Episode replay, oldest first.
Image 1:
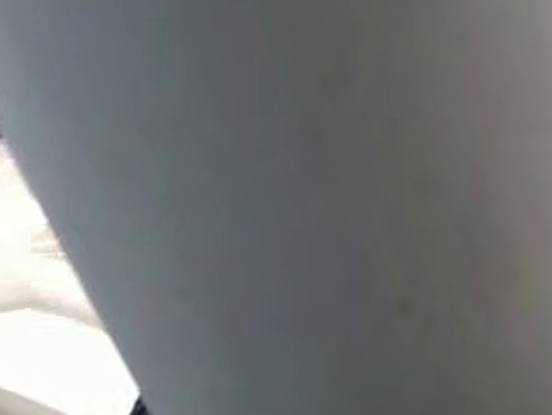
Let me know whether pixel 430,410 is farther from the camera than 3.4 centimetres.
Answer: yep
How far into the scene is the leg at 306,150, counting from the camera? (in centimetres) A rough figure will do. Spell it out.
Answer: five centimetres
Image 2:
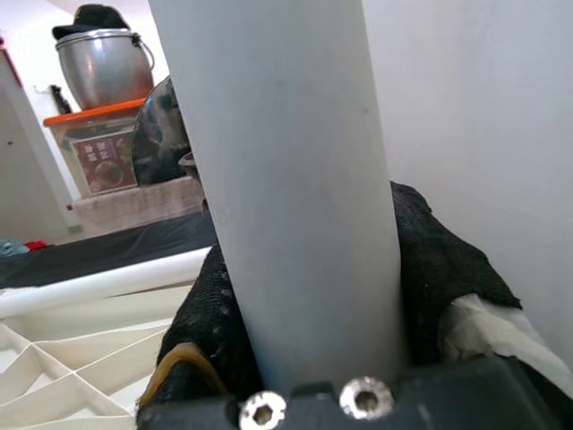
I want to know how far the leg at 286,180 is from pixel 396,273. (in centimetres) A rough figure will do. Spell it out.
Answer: three centimetres
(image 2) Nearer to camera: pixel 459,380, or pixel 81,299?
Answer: pixel 459,380
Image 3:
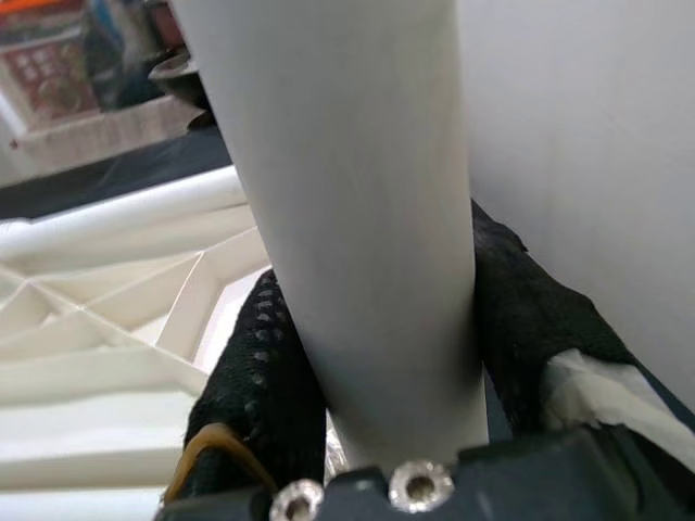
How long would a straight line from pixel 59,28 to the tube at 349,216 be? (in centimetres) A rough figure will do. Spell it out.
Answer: one hundred thirty centimetres
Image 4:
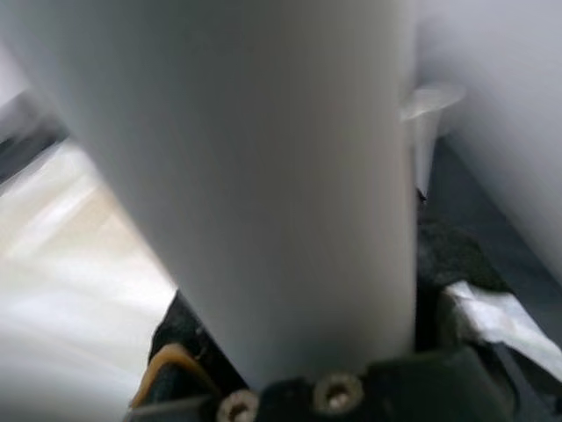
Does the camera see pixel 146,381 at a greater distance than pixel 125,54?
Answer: yep
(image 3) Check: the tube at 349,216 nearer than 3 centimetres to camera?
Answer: nope
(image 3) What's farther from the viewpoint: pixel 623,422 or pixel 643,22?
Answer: pixel 643,22
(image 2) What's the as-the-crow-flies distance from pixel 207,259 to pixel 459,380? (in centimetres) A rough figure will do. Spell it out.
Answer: five centimetres
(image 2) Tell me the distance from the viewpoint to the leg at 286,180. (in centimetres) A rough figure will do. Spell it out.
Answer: five centimetres
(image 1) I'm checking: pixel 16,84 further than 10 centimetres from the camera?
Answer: nope
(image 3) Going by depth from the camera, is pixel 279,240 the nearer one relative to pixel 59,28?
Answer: yep
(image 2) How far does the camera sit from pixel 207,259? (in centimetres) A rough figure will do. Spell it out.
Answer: seven centimetres
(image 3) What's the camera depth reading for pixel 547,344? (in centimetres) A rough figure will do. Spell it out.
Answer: six centimetres
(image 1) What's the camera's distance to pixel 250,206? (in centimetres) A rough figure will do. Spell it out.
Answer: five centimetres
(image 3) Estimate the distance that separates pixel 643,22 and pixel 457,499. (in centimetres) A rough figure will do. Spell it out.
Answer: thirty-one centimetres
